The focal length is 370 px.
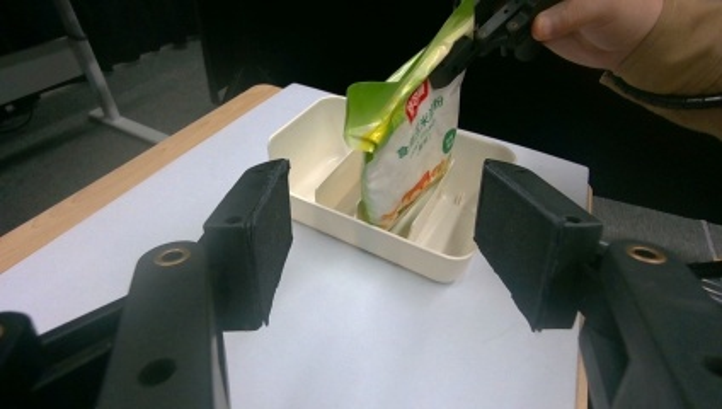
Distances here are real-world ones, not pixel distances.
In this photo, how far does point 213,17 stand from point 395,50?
0.697 meters

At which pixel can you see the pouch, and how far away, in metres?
(409, 145), 0.296 metres

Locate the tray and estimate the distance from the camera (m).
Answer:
[315, 145], 0.460 m

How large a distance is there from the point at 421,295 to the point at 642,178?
122.6cm

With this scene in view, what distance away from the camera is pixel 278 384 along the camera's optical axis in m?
0.287

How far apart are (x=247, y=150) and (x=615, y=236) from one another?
146.3 centimetres

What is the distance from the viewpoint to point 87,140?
1618 millimetres

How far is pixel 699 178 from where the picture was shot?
115.9 cm

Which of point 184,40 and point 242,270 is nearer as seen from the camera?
point 242,270

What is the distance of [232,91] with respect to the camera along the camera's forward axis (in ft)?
5.073

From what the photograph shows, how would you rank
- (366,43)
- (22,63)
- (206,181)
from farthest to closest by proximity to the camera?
(22,63) → (366,43) → (206,181)

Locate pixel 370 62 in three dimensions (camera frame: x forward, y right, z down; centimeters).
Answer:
(123.8, 3.7, -47.5)

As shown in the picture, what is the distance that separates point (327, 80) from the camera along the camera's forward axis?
4.433ft

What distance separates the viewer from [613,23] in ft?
0.908

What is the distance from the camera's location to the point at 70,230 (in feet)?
1.287

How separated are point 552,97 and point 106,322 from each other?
1.246 meters

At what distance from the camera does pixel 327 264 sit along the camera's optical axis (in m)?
0.375

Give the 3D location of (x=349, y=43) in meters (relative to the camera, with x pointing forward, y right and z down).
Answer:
(1.231, -0.031, -0.536)

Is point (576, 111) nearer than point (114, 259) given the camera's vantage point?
No
